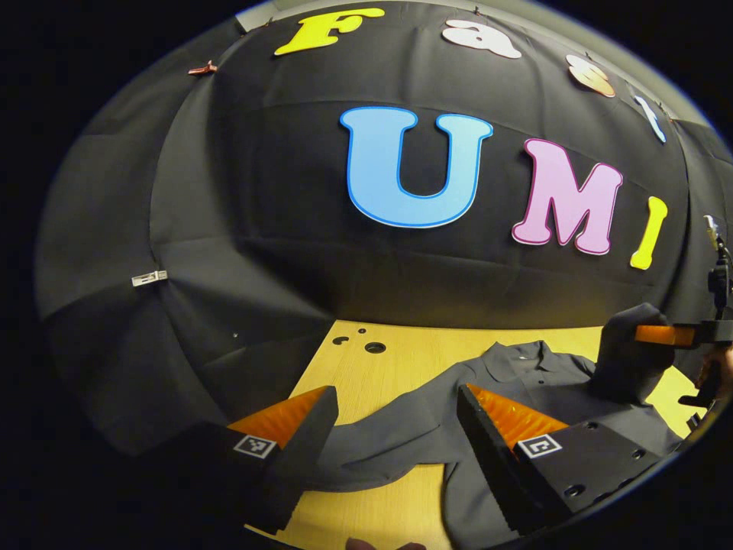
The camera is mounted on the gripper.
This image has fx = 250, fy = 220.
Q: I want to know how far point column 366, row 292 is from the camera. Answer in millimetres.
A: ~635 millimetres
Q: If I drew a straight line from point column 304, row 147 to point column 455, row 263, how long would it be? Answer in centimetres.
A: ~47.4 centimetres
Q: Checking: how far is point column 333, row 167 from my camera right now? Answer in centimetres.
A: ~48.7 centimetres
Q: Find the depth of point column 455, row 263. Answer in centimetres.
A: ~56.1 centimetres
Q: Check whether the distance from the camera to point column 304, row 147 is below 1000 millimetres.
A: yes
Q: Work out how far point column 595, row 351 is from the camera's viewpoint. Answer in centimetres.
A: ~46.0 centimetres
